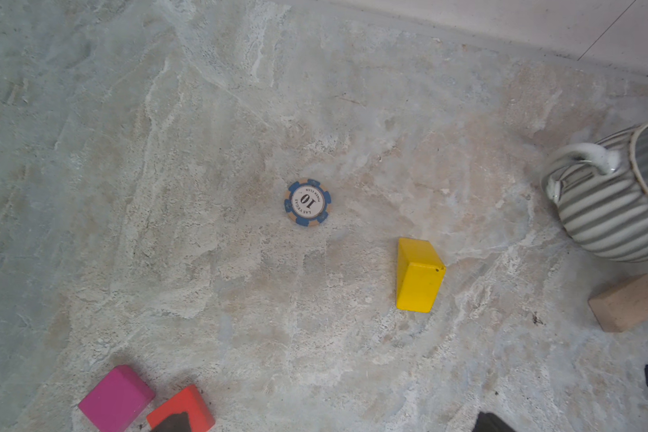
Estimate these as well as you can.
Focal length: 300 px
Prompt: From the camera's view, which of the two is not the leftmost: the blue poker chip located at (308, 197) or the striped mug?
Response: the striped mug

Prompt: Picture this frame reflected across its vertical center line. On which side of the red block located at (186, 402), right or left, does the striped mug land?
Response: left

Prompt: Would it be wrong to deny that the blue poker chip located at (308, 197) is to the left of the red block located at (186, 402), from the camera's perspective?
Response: no

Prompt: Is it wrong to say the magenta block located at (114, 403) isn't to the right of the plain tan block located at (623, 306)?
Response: no

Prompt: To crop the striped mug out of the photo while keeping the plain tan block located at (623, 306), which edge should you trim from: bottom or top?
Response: top

